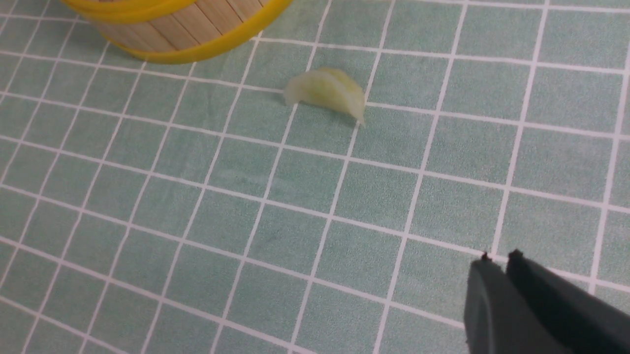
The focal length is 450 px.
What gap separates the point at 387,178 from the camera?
0.28 meters

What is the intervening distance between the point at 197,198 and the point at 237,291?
7.5cm

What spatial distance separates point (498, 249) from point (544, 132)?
0.07 metres

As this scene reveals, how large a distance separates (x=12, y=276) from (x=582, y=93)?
417 mm

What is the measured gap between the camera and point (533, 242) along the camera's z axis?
243 millimetres

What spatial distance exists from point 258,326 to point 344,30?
212 mm

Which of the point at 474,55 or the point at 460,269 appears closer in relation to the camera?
the point at 460,269

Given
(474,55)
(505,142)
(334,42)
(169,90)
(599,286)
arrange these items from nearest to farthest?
(599,286) < (505,142) < (474,55) < (334,42) < (169,90)

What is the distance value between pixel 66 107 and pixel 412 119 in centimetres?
29.3

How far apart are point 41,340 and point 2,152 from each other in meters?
0.18

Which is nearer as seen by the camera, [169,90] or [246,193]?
[246,193]

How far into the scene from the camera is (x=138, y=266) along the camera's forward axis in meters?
0.31

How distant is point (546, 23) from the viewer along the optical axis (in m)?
0.28

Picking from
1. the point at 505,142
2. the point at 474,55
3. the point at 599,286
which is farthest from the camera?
the point at 474,55

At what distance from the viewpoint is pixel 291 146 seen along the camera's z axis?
0.31m

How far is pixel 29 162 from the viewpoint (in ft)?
1.23

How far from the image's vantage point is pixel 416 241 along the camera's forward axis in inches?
10.32

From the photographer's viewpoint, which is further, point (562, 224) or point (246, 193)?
point (246, 193)

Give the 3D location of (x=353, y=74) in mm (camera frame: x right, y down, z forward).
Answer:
(20, -77, 310)

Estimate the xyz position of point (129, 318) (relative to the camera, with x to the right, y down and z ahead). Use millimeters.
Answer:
(-131, 90, 303)

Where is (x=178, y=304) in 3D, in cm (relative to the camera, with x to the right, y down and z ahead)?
(-9.6, 7.9, 29.5)

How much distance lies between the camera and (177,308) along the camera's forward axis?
0.29m

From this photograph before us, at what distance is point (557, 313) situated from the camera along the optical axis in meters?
0.09
